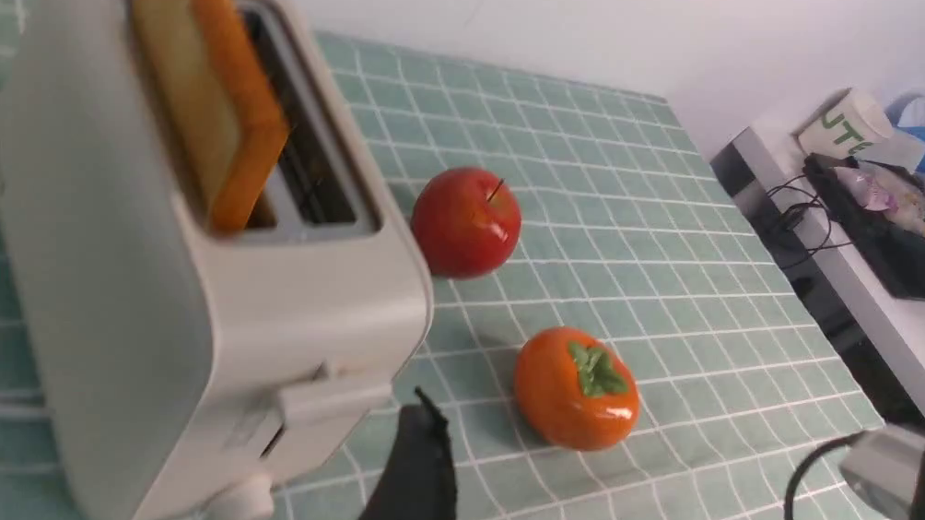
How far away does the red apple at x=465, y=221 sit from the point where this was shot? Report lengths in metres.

0.580 metres.

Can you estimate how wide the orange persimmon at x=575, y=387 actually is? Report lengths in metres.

0.089 metres.

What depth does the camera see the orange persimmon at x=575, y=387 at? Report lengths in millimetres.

545 millimetres.

